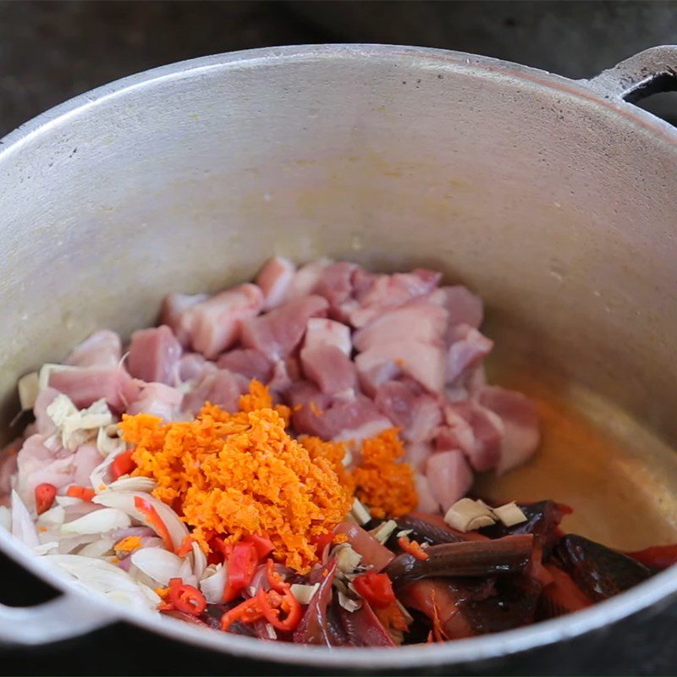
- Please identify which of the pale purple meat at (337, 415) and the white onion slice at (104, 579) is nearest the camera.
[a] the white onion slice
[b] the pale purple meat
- [a] the white onion slice
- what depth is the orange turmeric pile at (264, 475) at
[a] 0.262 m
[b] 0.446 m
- [b] 0.446 m
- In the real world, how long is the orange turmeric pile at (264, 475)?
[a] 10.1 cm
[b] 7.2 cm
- [a] 10.1 cm
